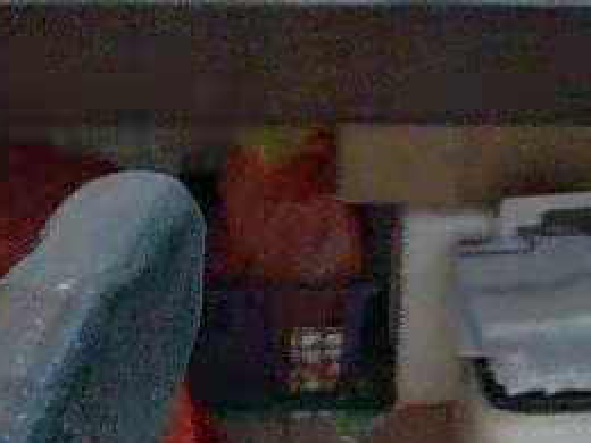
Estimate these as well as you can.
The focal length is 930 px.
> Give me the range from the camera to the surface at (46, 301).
It's roughly 3.0 inches from the lens.
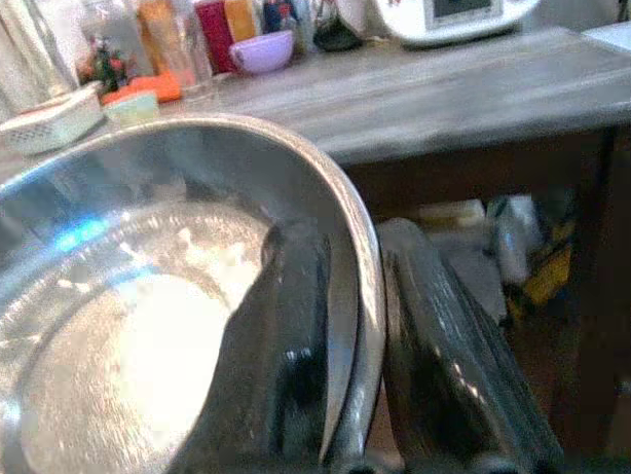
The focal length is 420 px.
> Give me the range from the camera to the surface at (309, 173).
It's roughly 4.9 inches from the lens.
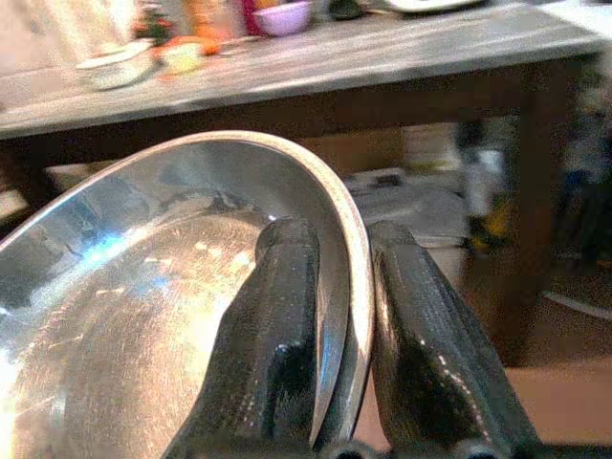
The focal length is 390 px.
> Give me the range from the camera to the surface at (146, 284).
It's roughly 6.8 inches from the lens.
